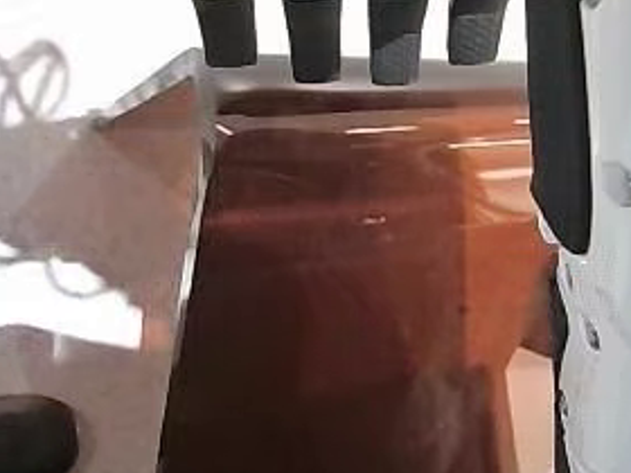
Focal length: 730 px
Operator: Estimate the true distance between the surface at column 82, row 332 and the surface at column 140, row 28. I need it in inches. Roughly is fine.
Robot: 9 in
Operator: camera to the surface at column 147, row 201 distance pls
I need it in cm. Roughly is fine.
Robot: 57 cm
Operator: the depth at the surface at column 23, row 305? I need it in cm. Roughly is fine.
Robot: 54 cm
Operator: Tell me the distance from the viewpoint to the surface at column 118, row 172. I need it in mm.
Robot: 564 mm
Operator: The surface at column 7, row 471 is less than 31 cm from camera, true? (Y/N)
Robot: N
